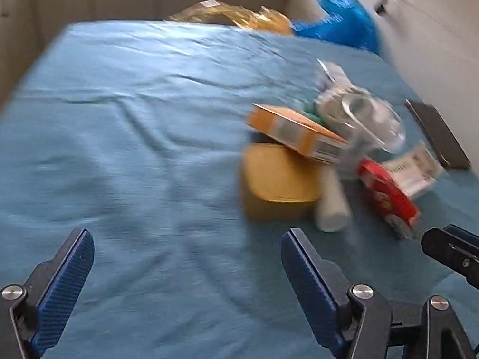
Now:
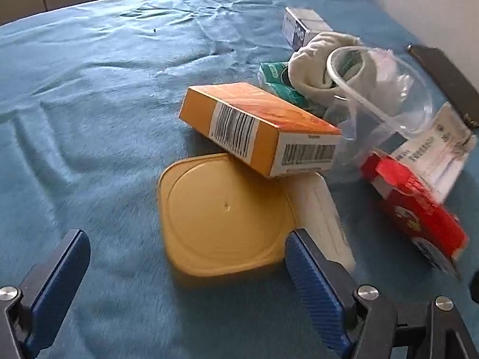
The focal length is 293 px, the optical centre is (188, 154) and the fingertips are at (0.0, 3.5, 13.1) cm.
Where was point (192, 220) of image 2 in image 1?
[265, 174]
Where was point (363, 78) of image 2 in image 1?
[365, 116]
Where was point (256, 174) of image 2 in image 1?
[300, 156]
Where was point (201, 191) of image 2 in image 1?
[268, 161]
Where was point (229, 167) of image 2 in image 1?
[283, 152]
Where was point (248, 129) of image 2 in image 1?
[299, 132]
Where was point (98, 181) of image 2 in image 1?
[193, 152]
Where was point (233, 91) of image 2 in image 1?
[286, 112]
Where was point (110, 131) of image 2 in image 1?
[199, 124]
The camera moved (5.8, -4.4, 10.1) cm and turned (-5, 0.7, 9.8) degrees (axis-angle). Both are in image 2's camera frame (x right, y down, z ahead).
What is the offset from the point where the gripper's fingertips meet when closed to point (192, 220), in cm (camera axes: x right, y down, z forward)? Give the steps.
In image 1: (265, 174)
Lens distortion: small
With the camera's turn undone = (265, 174) rotated by (5, -0.7, -9.8) degrees = (261, 135)
Shift in y = 135 - 220 = -85 px
Pixels from centre = 135 - 154 = -19 px
Depth = (focal length * move down - pixels from centre * move ahead) / shift = (293 * (-4.4) - (-19) * 10.1) / (-85) = (-1289.2 - (-191.9)) / (-85) = -1097.3 / (-85) = 12.9 cm
Right of the camera = (x - centre x) * depth / focal length = (192 - 188) * 12.9 / 293 = 0.2 cm
Down from the camera = (y - centre y) * depth / focal length = (220 - 154) * 12.9 / 293 = 2.9 cm
Offset = (right, down, depth) - fingertips = (0.2, 2.9, 12.9) - (0.0, 3.5, 13.1) = (0.2, -0.6, -0.2) cm
Between the fingers? yes
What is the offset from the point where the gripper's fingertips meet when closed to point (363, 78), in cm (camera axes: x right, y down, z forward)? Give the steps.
In image 1: (365, 116)
Lens distortion: too large to triangulate
Depth: about 16.4 cm
Right of the camera: about 11.6 cm
Down from the camera: about -5.0 cm
Offset = (right, down, depth) - fingertips = (11.6, -5.0, 16.4) - (0.0, 3.5, 13.1) = (11.6, -8.5, 3.3) cm
Between the fingers? no
